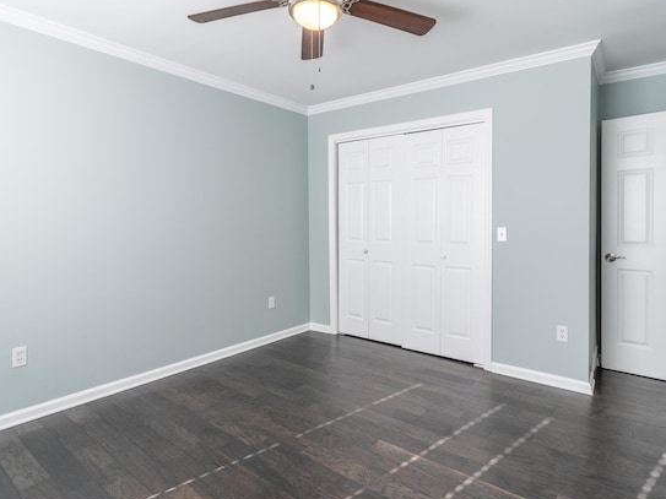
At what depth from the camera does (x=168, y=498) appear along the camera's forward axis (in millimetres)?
1860

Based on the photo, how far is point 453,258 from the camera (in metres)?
3.69

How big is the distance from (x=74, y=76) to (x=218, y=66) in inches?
41.1

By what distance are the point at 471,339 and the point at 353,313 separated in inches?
49.4

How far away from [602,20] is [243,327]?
3.54 meters

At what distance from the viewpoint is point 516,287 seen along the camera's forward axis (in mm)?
3312

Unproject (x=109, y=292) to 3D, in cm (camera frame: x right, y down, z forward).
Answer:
(-159, 30, 291)

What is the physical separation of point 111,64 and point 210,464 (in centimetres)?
269

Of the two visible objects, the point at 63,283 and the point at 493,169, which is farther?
the point at 493,169

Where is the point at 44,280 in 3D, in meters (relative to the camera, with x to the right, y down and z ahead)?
(-1.83, 0.19, 2.59)

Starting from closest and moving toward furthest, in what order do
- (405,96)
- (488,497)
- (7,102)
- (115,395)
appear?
(488,497), (7,102), (115,395), (405,96)

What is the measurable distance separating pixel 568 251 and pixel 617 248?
65 centimetres

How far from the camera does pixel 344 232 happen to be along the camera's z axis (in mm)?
4449

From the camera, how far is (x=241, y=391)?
3.00 meters

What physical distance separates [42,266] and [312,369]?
2.07 meters

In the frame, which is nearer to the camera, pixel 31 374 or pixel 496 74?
pixel 31 374

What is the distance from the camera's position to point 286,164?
4308 mm

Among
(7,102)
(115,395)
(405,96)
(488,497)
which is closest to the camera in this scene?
(488,497)

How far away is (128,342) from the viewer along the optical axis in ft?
9.96

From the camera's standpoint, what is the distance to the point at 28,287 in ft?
8.28

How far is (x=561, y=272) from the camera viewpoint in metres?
3.12

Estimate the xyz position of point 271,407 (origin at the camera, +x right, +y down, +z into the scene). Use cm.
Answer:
(-41, 105, 274)
